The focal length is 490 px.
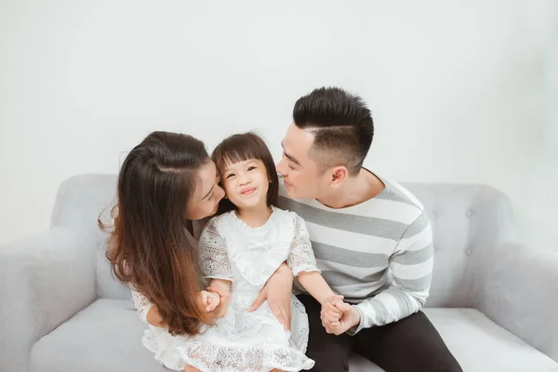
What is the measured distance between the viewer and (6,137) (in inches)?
90.4

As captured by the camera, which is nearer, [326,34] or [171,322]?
[171,322]

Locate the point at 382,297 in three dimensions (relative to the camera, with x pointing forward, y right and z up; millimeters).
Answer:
(1588, 338, -362)

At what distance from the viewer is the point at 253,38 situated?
2166mm

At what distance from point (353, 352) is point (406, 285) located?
11.1 inches

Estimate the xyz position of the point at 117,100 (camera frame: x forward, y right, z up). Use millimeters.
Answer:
(2213, -732, 386)

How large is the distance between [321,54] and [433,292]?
1134 millimetres

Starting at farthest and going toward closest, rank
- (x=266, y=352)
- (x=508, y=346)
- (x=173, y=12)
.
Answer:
(x=173, y=12), (x=508, y=346), (x=266, y=352)

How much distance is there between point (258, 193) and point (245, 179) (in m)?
0.06

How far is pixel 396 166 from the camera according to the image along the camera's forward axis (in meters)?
2.28

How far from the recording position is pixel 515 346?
1.65m

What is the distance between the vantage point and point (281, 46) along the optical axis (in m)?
2.18

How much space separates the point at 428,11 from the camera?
218cm

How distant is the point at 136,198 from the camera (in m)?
1.33

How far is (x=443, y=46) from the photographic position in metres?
2.21

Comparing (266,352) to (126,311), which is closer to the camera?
(266,352)

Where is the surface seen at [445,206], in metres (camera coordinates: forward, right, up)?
(2.04, 0.70, -0.09)

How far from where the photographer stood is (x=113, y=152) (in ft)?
7.41

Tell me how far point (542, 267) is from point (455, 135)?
0.78 m

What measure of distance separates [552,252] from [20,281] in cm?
184

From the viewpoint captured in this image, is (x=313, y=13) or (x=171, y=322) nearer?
(x=171, y=322)

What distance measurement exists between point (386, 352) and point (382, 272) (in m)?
0.30

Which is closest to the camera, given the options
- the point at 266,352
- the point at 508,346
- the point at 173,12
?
the point at 266,352
